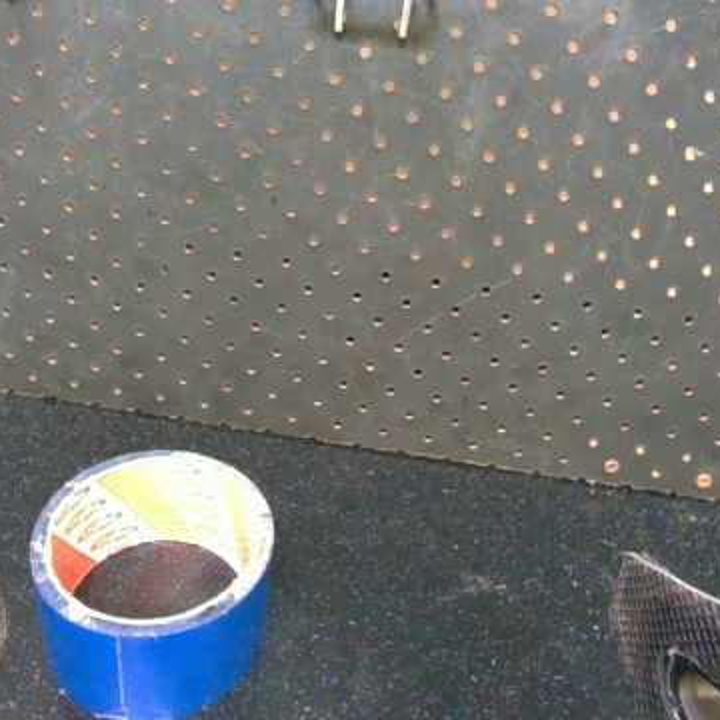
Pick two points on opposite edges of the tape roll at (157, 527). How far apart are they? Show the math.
Real span: about 7.8 cm
Edges: (37, 584), (269, 584)
Apparent span = 269 - 37 = 232 px
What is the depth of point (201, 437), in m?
0.373
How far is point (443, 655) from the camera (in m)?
0.266
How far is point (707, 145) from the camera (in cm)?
29.5
